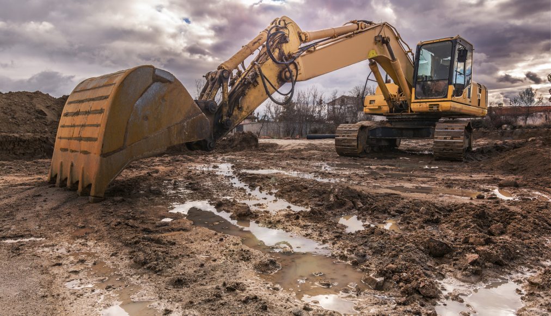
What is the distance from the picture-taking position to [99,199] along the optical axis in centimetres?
451

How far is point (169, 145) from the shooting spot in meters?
5.07

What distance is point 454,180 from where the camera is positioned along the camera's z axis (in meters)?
6.75

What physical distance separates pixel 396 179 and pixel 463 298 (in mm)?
4674

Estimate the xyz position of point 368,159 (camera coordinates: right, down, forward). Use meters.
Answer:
(2.82, 0.04, 10.56)

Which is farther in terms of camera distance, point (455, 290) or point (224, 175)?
point (224, 175)

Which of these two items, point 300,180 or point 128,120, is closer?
point 128,120

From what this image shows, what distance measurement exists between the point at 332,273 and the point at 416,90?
876 cm

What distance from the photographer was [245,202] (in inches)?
188

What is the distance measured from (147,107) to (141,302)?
10.3 ft

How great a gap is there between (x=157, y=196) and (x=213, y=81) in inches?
89.6

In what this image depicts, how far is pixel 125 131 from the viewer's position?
4527mm

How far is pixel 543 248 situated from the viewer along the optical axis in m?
3.22

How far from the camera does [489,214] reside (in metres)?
4.04

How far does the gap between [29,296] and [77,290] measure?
0.28 meters

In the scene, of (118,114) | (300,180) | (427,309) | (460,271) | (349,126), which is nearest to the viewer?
(427,309)

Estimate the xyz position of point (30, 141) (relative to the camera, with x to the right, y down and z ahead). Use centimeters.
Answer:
(-722, -47, 1030)

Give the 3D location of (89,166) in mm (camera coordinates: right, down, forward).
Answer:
(-2434, 118, 4570)

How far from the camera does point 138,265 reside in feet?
8.99

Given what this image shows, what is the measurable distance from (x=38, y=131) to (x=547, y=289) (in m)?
12.8

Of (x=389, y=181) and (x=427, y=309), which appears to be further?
(x=389, y=181)

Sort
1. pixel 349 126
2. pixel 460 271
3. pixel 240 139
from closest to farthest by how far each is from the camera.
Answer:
pixel 460 271 → pixel 349 126 → pixel 240 139

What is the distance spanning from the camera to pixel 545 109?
28922mm
